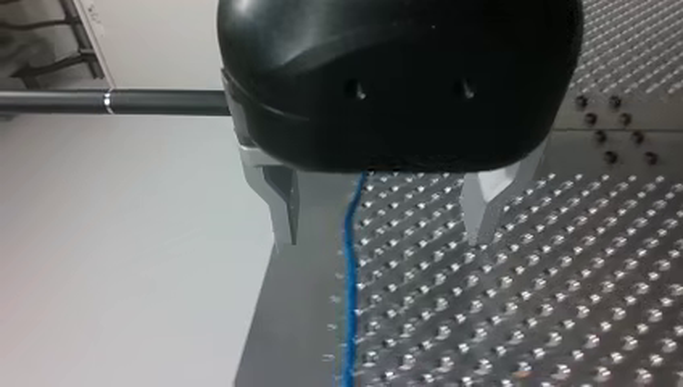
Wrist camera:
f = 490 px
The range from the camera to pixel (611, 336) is 10.7 inches.
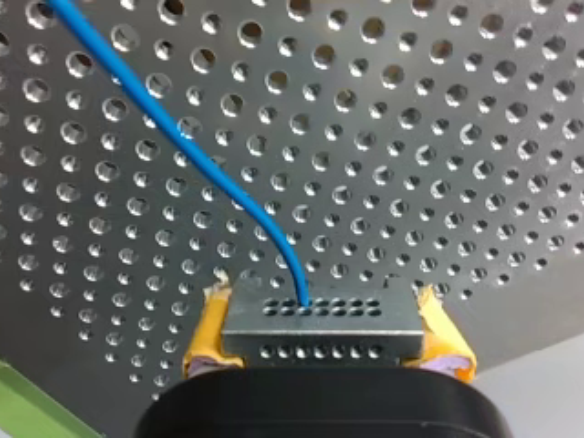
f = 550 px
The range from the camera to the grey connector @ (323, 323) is 4.4 inches.
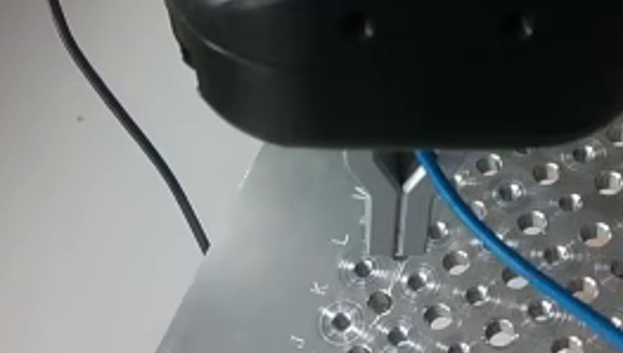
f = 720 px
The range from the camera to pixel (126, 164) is 51.7 inches.
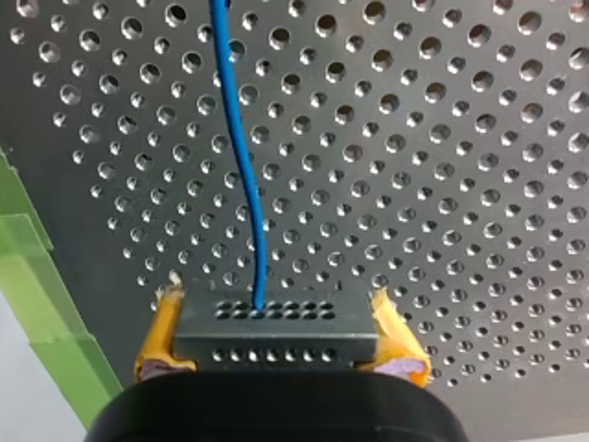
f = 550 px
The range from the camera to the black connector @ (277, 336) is 4.3 inches.
